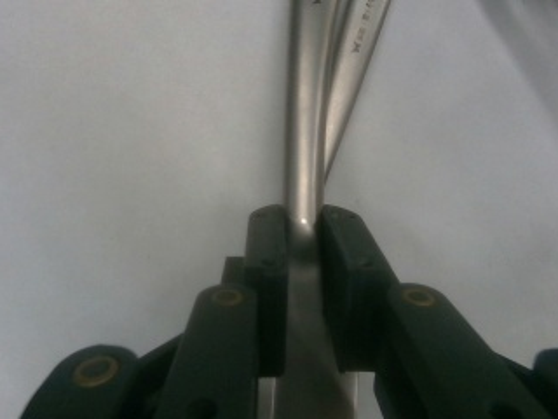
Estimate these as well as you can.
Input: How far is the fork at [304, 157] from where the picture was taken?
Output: Around 9.1 centimeters.
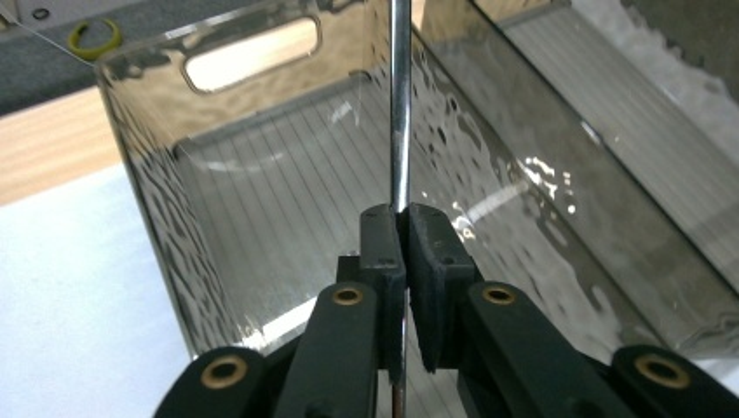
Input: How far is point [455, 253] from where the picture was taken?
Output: Around 8.1 centimeters.
